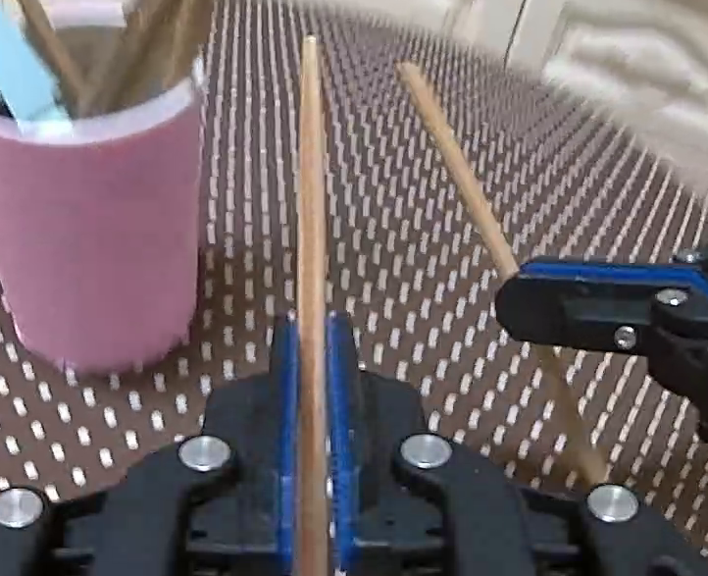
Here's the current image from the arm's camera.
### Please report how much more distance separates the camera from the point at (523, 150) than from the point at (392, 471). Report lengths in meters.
0.296 m

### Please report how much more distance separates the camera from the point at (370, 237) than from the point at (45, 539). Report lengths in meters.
0.232 m

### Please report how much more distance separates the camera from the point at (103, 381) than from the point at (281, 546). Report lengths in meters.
0.141 m

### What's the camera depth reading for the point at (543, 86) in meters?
0.458 m

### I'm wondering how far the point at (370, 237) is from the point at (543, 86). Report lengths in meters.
0.257 m

